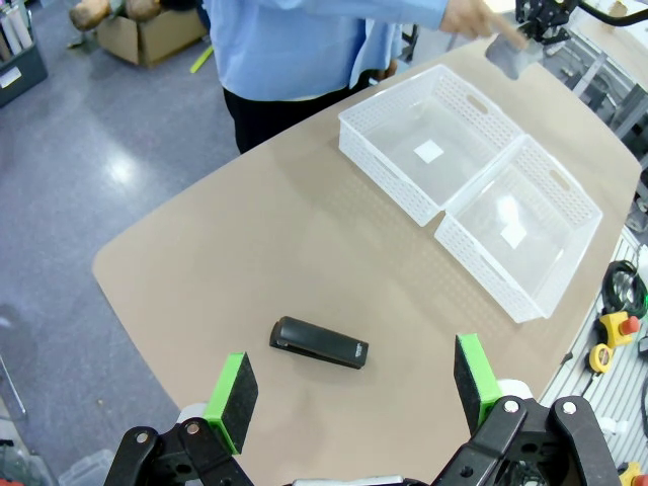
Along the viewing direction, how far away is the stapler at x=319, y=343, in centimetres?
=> 41.3 centimetres
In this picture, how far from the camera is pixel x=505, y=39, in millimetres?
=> 480 millimetres
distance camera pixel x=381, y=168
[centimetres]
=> 53.4 centimetres
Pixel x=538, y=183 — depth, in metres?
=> 0.622 metres
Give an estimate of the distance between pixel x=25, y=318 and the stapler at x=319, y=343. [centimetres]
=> 152.0 centimetres
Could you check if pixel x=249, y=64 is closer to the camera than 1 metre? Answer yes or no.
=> yes
